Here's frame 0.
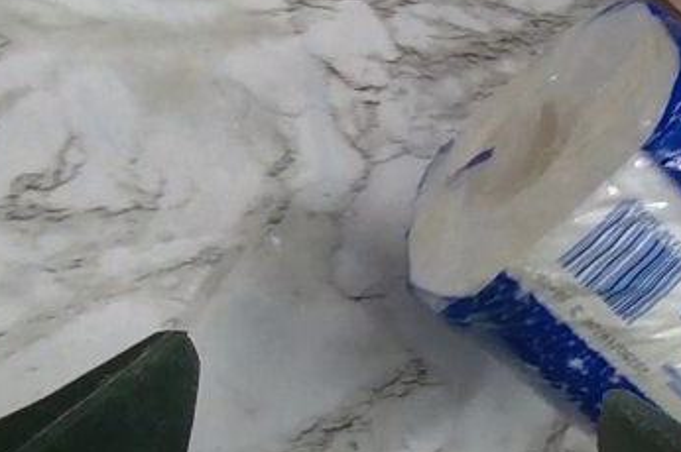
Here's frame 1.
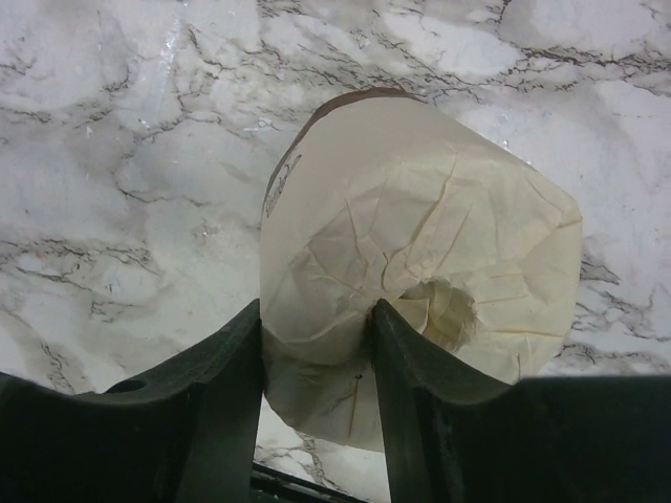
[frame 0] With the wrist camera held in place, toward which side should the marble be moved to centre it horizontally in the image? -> Right.
